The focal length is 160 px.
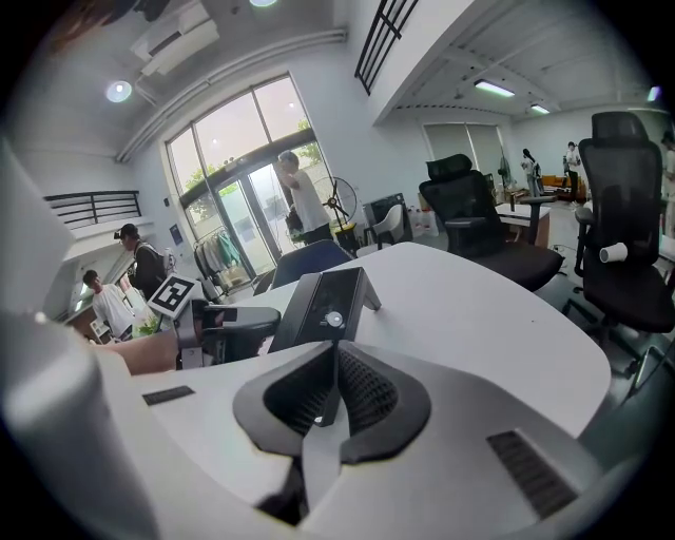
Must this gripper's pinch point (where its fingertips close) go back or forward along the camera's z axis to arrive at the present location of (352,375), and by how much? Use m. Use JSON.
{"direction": "back", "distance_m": 0.022}

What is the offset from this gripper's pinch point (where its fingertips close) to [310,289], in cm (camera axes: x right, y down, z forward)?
(-3.5, -1.7, 12.8)

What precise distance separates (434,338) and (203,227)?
177.37 inches

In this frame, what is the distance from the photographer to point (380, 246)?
127.3cm

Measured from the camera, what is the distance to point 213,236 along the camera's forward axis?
112.70 inches

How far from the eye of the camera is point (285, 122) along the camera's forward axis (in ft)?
8.600

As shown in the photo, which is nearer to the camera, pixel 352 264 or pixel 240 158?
pixel 352 264

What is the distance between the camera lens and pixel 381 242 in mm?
1275

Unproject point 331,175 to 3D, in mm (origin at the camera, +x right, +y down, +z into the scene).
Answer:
(-134, -1760, 2883)

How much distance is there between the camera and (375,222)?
2480 millimetres

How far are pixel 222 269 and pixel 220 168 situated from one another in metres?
2.247

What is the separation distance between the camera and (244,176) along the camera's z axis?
2.858 meters

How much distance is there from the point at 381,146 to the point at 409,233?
6.194 ft

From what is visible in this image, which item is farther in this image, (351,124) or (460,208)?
(351,124)

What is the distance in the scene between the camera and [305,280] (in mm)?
256

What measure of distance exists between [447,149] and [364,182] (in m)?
2.328

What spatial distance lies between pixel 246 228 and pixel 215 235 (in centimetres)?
68.8

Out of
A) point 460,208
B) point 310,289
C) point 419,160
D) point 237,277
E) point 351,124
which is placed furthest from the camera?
point 237,277

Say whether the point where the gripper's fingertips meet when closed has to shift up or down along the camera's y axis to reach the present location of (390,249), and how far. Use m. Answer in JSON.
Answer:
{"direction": "up", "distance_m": 0.107}

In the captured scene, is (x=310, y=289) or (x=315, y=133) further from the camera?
(x=315, y=133)

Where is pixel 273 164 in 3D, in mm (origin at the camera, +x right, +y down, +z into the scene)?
(-1351, -2112, 2862)

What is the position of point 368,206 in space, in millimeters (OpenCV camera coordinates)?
(484, -951, 2451)

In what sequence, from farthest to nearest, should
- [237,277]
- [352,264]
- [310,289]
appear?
[237,277] → [352,264] → [310,289]

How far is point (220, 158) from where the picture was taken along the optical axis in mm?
2658

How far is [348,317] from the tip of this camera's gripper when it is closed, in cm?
7.0

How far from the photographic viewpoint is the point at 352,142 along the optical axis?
8.818ft

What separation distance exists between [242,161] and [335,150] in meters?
2.002
